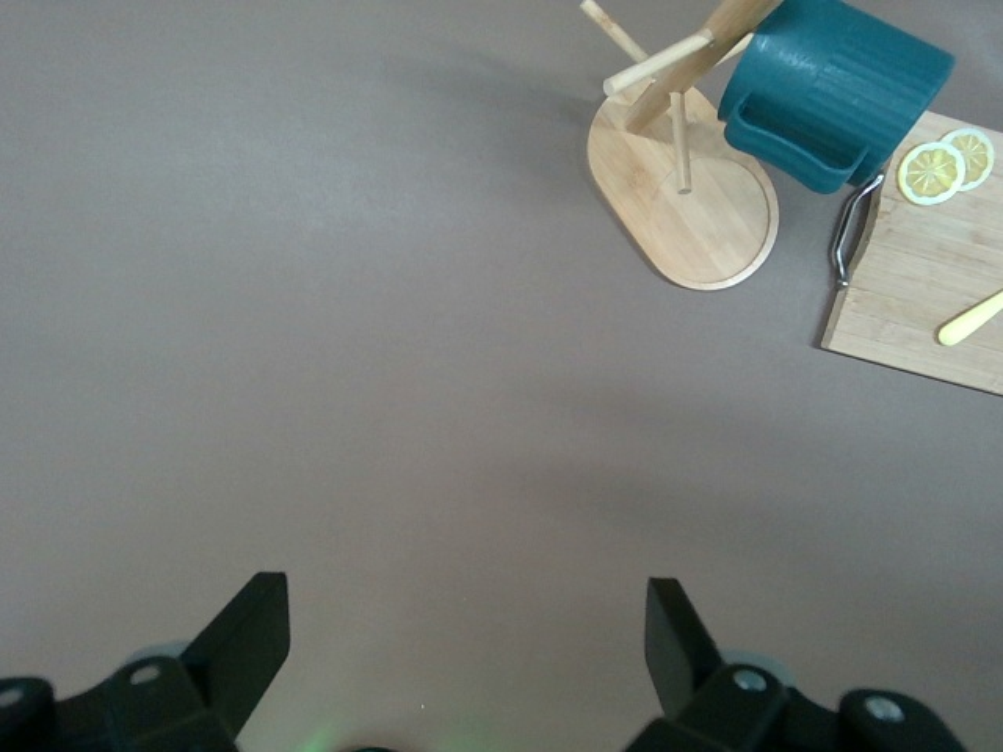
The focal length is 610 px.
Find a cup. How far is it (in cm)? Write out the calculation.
Position in the image: (831, 85)
Edge pixels: (746, 51), (905, 134)
Size in pixels = √((905 - 746)² + (134 - 51)²) = 179 px
True size ≈ 9.5 cm
Distance = focal length × true size / size in pixels = 610 × 9.5 / 179 = 32.4 cm
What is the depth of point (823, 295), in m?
0.614
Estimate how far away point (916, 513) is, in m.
0.657
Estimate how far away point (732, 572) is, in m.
0.661
